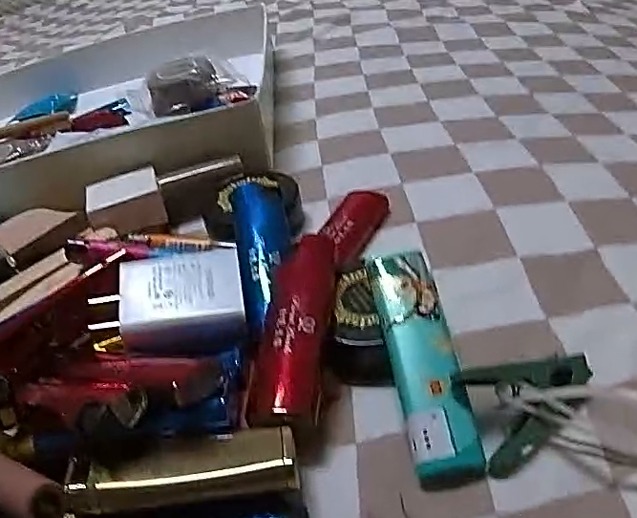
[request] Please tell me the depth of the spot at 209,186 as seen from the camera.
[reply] 0.307 m
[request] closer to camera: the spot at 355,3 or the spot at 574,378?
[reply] the spot at 574,378
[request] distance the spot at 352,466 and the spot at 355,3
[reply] 0.609 m
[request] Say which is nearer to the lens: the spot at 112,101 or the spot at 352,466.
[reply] the spot at 352,466
